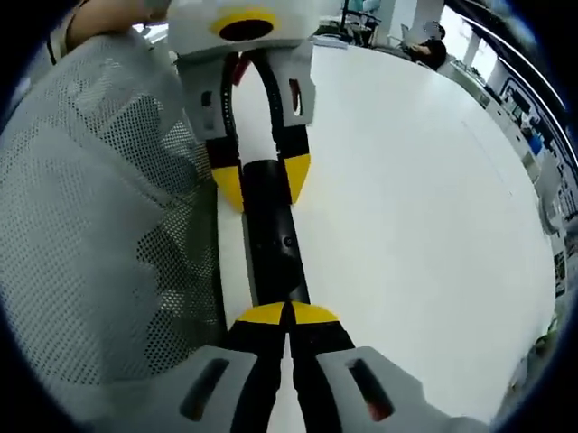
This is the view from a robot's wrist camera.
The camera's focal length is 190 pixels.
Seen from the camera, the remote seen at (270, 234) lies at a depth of 0.146 m.
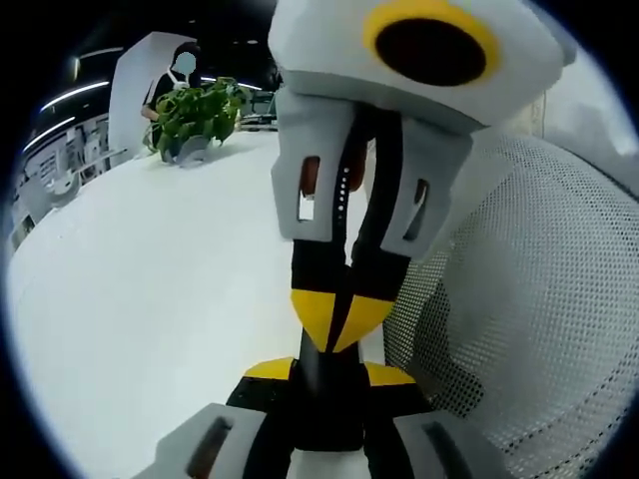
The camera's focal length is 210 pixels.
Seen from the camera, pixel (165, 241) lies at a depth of 0.199 m.
